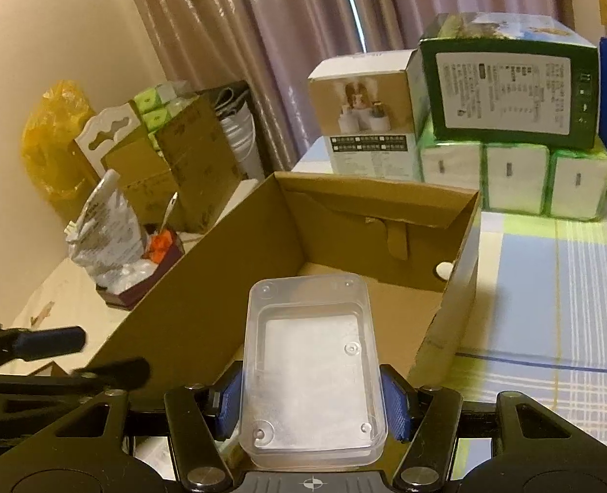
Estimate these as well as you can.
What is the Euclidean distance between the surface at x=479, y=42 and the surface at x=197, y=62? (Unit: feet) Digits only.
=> 5.5
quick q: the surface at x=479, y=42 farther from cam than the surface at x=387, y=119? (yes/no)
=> no
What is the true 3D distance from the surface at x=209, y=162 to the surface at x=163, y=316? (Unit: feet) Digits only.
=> 3.5
